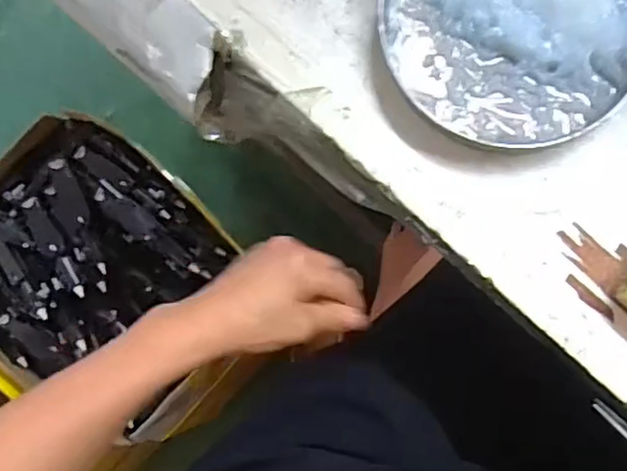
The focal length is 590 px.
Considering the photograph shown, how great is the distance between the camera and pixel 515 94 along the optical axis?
348 mm

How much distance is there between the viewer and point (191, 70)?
0.37 meters

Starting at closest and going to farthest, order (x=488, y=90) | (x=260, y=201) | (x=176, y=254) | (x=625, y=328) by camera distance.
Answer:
(x=625, y=328)
(x=488, y=90)
(x=176, y=254)
(x=260, y=201)

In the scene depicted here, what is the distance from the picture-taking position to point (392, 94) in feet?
1.16

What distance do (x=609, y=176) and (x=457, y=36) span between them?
117 millimetres

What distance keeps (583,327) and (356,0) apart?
22.6 centimetres

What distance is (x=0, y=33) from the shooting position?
1120 millimetres

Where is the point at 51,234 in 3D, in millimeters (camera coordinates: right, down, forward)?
(-263, 4, 621)

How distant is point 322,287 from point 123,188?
332mm

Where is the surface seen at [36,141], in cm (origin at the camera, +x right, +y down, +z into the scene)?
(-29.3, -9.4, 67.4)

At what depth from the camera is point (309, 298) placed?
1.188 ft

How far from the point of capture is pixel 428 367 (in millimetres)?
435

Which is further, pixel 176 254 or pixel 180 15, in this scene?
pixel 176 254

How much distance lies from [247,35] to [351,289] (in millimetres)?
160

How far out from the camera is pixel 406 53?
0.36 m

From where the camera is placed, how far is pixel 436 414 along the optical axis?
42.3 cm

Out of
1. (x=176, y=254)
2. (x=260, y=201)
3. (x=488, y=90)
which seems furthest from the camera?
(x=260, y=201)

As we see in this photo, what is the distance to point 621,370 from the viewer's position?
0.31 metres

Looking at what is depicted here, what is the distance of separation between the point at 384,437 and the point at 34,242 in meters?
0.42

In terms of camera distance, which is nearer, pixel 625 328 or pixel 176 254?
pixel 625 328

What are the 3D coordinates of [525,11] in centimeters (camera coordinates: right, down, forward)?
(11.6, -11.8, 34.1)

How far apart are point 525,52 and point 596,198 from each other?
9.0cm
